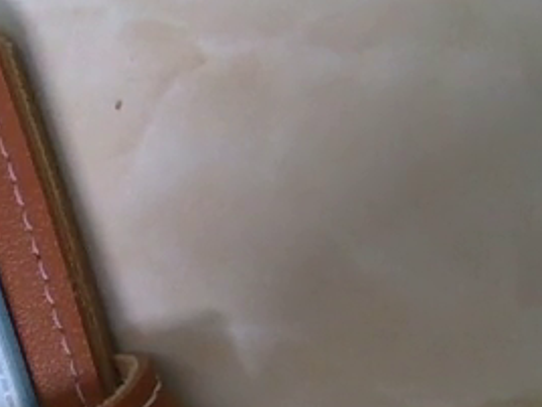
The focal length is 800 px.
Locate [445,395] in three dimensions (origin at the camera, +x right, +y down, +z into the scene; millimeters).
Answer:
(17, 18, 76)

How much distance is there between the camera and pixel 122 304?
9.0 cm

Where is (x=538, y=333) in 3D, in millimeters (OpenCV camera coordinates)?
(23, 11, 71)

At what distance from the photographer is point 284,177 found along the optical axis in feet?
0.26

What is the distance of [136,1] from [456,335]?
0.150 ft

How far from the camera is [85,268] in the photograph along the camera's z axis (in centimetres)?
9.0

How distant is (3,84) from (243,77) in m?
0.03

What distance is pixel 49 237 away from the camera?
3.45 inches

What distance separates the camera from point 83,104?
87 millimetres

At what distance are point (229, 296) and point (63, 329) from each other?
0.02 metres

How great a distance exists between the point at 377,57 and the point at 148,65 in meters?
0.02

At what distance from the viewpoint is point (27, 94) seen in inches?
3.55

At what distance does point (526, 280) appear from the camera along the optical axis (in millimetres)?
71

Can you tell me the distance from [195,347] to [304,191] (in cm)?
2.2

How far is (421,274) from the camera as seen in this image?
2.95 inches

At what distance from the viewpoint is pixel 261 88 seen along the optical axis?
0.257 ft

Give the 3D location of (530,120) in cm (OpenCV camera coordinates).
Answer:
(2.1, -0.7, 6.9)
